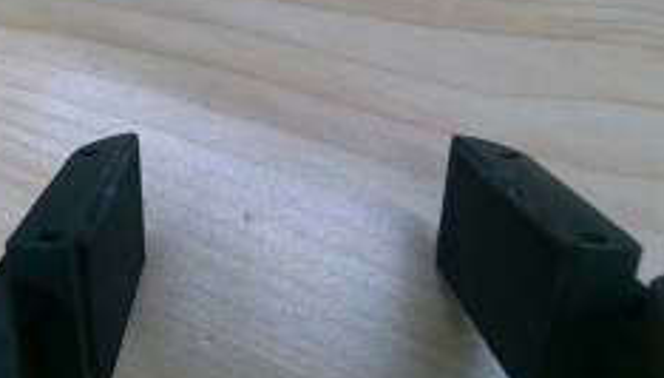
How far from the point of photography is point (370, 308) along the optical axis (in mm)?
106

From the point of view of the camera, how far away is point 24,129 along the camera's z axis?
0.370ft

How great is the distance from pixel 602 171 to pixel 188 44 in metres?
0.085

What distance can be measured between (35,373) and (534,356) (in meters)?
0.057

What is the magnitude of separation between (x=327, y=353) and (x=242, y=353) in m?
0.014

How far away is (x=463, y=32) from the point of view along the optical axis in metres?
0.137

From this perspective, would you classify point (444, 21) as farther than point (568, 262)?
Yes

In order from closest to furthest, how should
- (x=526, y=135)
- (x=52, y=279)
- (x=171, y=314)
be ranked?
1. (x=52, y=279)
2. (x=171, y=314)
3. (x=526, y=135)

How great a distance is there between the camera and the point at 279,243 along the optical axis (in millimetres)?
109

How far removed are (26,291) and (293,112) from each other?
0.069 m

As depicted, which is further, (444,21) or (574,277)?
(444,21)

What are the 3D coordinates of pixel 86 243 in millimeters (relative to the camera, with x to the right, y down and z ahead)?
(-27, 6, 66)

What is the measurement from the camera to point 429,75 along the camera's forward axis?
0.131 meters

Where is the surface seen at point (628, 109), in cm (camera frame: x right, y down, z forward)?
(5.9, -1.6, 13.3)

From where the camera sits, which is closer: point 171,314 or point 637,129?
point 171,314

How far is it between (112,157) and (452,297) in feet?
0.201

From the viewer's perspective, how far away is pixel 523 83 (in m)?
0.133

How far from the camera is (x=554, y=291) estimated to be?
0.231ft

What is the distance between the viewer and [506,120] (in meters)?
0.128

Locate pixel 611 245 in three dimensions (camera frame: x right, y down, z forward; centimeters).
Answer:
(2.8, 0.6, 6.8)

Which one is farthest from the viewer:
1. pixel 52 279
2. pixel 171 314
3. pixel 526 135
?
pixel 526 135

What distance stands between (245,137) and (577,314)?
68 mm

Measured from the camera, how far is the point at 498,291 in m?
0.082
